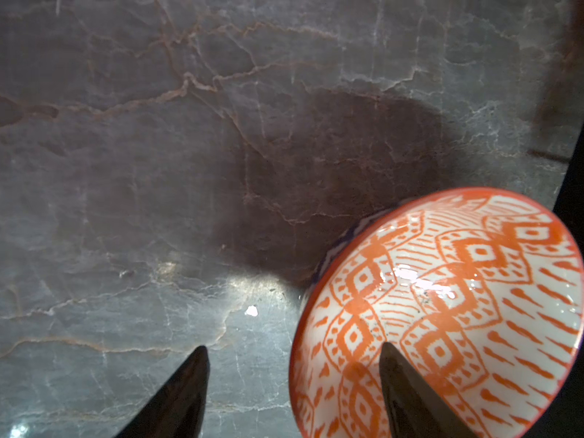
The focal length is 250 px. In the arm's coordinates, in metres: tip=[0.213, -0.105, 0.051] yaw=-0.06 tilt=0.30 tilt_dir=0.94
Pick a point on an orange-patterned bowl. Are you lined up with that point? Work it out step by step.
Orange-patterned bowl: at (458, 280)
Going straight down, the gripper lands at: (294, 356)
Gap right in the picture ≈ 0.089 m
Gap up in the picture ≈ 0.012 m
Picture right, in the arm's axes = (cos(yaw), sin(yaw)) = (cos(-0.06), sin(-0.06)) = (0.998, -0.060)
Picture up, in the arm's axes = (-sin(yaw), cos(yaw)) = (0.060, 0.998)
Move = gap right · picture right + gap up · picture up = 0.089 · (0.998, -0.060) + 0.012 · (0.060, 0.998) = (0.090, 0.007) m
Goal = tip + move = (0.213, -0.105) + (0.090, 0.007) = (0.303, -0.098) m
Distance to move = √(0.090² + 0.007²) = 0.090 m
Lined up (within 0.02 m)? 0.090 ≥ 0.02, so no
